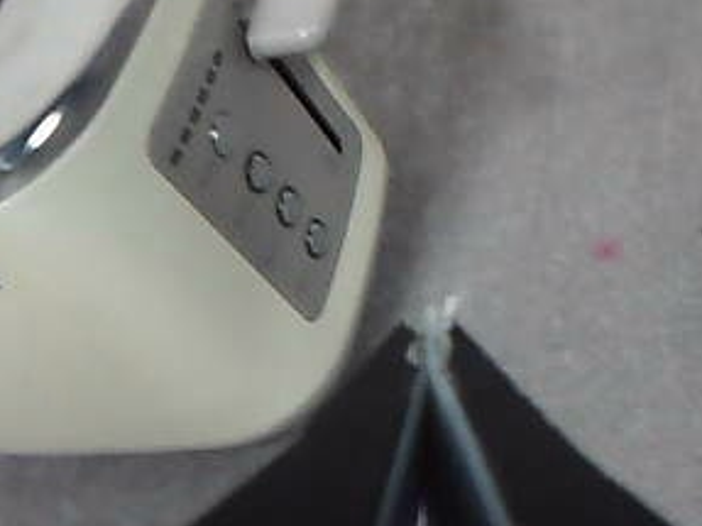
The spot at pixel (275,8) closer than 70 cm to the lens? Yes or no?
Yes

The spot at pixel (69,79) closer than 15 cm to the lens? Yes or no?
No

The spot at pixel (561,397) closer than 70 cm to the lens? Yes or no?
Yes

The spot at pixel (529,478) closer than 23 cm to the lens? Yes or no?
Yes

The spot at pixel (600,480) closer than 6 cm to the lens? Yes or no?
No

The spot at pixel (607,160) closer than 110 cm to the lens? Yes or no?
Yes

